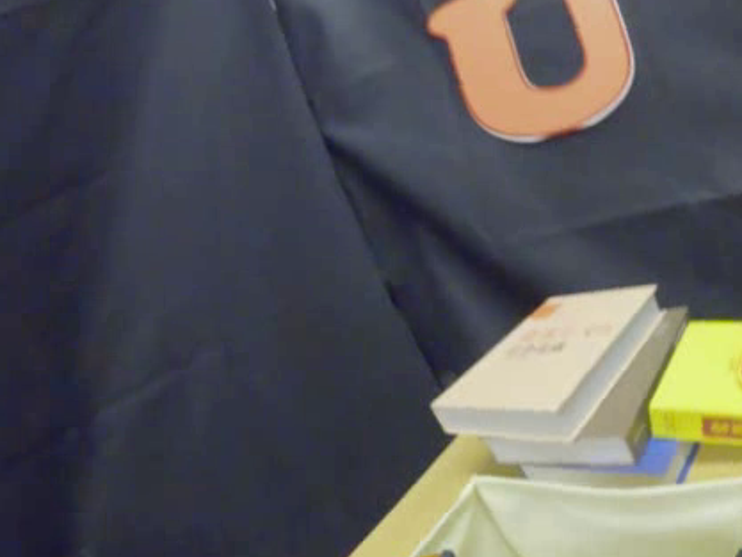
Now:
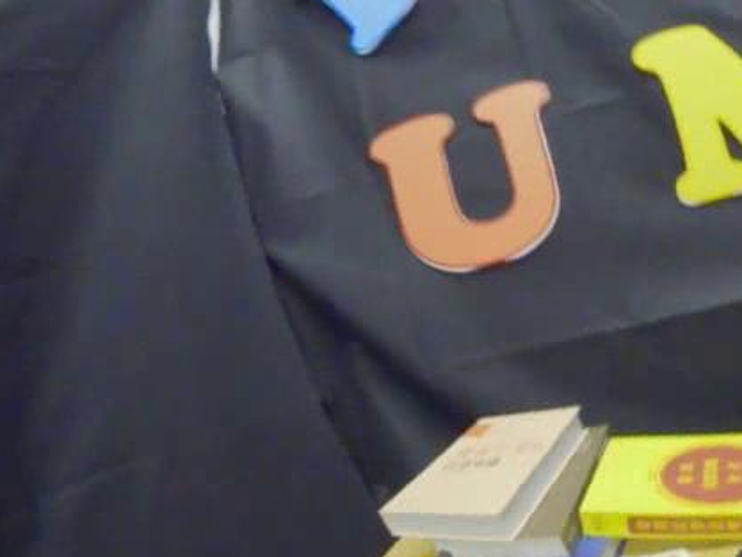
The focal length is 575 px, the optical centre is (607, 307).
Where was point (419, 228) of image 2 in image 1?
[483, 99]
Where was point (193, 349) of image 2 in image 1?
[247, 244]
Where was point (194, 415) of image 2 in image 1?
[250, 312]
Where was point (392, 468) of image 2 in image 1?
[458, 353]
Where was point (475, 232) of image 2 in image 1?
[544, 99]
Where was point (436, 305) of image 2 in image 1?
[503, 177]
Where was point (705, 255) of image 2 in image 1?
out of view
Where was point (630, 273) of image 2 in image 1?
[718, 144]
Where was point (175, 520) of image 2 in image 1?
[229, 423]
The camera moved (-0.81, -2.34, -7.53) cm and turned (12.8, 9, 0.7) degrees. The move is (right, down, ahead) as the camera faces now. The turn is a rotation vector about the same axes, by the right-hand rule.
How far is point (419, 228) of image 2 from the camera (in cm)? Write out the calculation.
Same point in image 1: (483, 99)
Lens distortion: too large to triangulate
Depth: about 94.5 cm
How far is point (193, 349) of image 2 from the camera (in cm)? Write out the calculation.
Same point in image 1: (247, 244)
Lens distortion: too large to triangulate
Depth: about 78.0 cm
